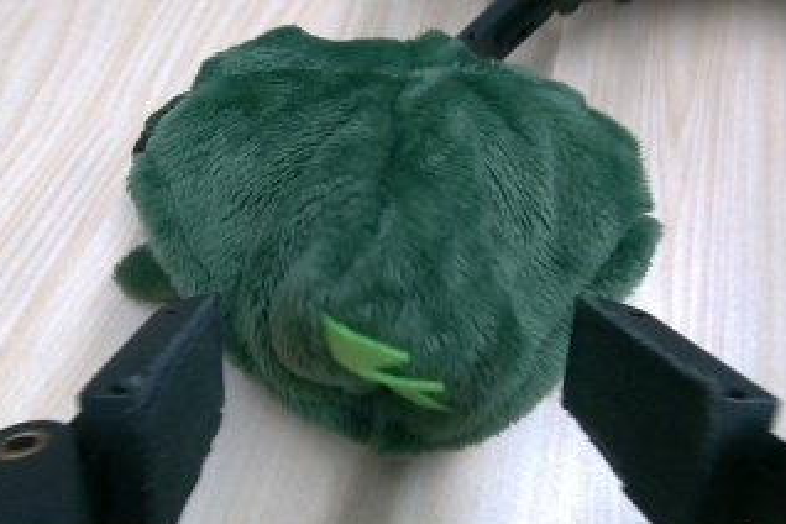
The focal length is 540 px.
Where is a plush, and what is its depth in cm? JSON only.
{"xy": [389, 191], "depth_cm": 12.8}
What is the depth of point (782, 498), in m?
0.065
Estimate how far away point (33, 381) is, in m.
0.179
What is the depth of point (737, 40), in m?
0.261
